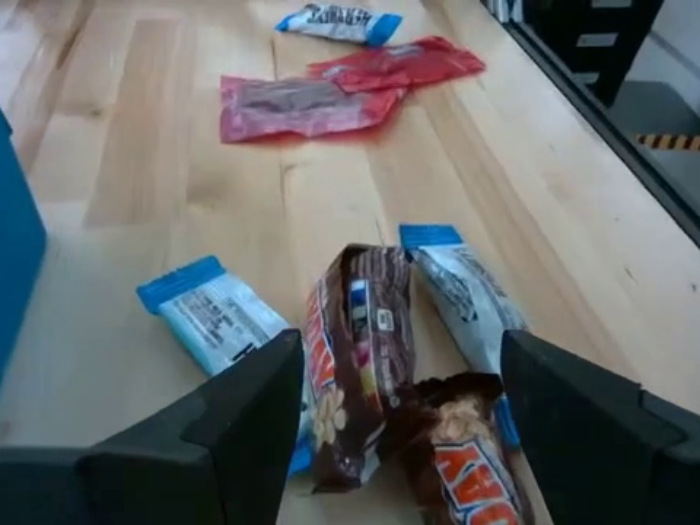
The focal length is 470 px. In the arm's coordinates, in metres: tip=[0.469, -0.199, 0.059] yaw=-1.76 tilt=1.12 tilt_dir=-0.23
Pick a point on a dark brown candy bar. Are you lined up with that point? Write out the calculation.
Dark brown candy bar: at (359, 333)
Where the gripper would land if lowered vertically: (395, 385)
Error right in the image ≈ -0.009 m
Error up in the image ≈ 0.018 m
Image right, in the arm's axes = (cos(yaw), sin(yaw)) = (cos(-1.76), sin(-1.76)) = (-0.188, -0.982)
Image up, in the arm's axes = (-sin(yaw), cos(yaw)) = (0.982, -0.188)
Move = error right × image right + error up × image up = -0.009 × (-0.188, -0.982) + 0.018 × (0.982, -0.188) = (0.019, 0.005) m
New position = tip + move = (0.469, -0.199) + (0.019, 0.005) = (0.488, -0.194) m
Length of the move = √(0.019² + 0.005²) = 0.01965 m
Lined up (within 0.02 m)? 0.01965 < 0.02, so yes
